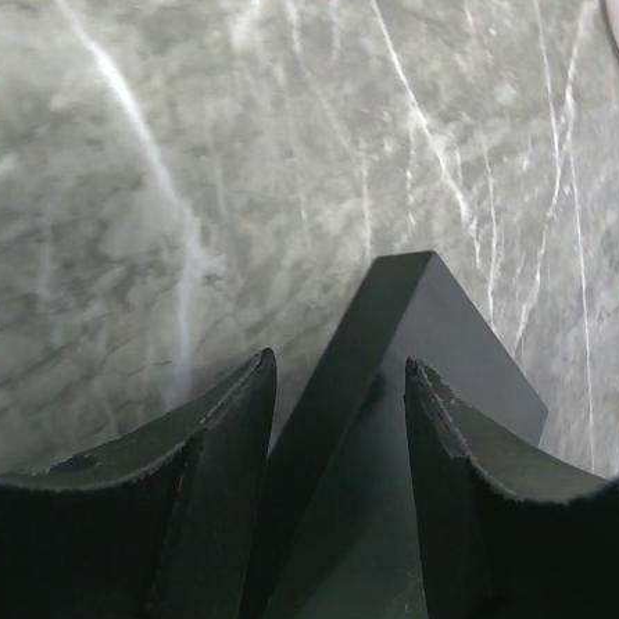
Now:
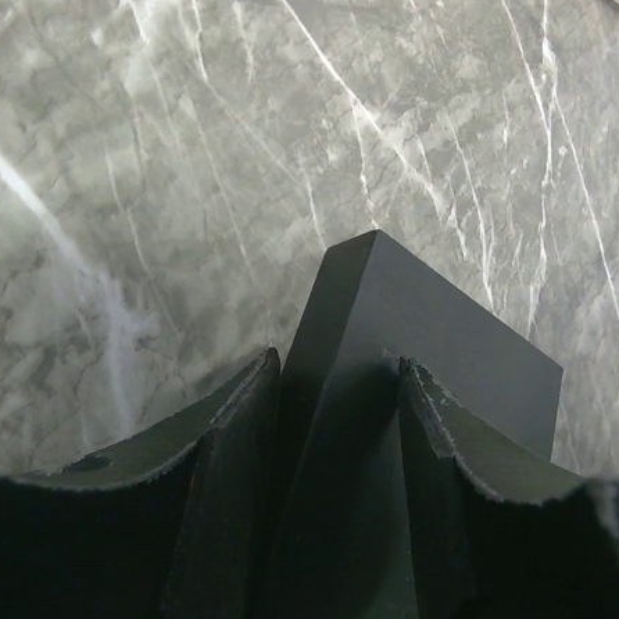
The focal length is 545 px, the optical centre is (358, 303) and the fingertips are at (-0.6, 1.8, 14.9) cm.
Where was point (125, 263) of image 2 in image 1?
[207, 203]
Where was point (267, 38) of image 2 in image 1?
[352, 26]
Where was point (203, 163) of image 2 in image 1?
[284, 127]
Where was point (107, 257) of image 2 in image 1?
[193, 194]
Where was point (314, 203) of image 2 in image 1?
[366, 186]
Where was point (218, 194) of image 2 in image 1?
[292, 159]
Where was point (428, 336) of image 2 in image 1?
[440, 339]
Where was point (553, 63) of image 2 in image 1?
[571, 109]
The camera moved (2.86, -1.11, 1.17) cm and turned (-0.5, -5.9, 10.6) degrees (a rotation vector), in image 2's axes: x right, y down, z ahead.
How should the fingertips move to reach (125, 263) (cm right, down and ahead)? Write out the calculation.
In image 1: (207, 203)
Lens distortion: small
Without the rotation = (207, 203) rotated by (0.5, 5.9, -10.6) degrees = (250, 224)
Disparity in x = 250 - 125 = 125 px
Pixels from centre = 250 - 358 = -108 px
Depth = (focal length * move right - pixels from centre * move ahead) / disparity = (545 * 2.86 - (-108) * 1.17) / 125 = (1558.7 - (-126.36)) / 125 = 1685.06 / 125 = 13.5 cm
Right of the camera = (x - centre x) * depth / focal length = (125 - 358) * 13.5 / 545 = -5.8 cm
Down from the camera = (y - centre y) * depth / focal length = (263 - 303) * 13.5 / 545 = -1.0 cm
Offset = (right, down, depth) - fingertips = (-5.8, -1.0, 13.5) - (-0.6, 1.8, 14.9) = (-5.2, -2.8, -1.4) cm
Between the fingers? no
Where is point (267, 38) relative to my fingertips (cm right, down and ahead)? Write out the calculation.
In image 1: (352, 26)
Lens distortion: small
Without the rotation = (352, 26) rotated by (0.5, 5.9, -10.6) degrees = (356, 21)
Disparity in x = 356 - 267 = 89 px
Pixels from centre = 356 - 358 = -2 px
Depth = (focal length * move right - pixels from centre * move ahead) / disparity = (545 * 2.86 - (-2) * 1.17) / 89 = (1558.7 - (-2.34)) / 89 = 1561.04 / 89 = 17.5 cm
Right of the camera = (x - centre x) * depth / focal length = (267 - 358) * 17.5 / 545 = -2.9 cm
Down from the camera = (y - centre y) * depth / focal length = (38 - 303) * 17.5 / 545 = -8.5 cm
Offset = (right, down, depth) - fingertips = (-2.9, -8.5, 17.5) - (-0.6, 1.8, 14.9) = (-2.3, -10.3, 2.6) cm
Between the fingers? no
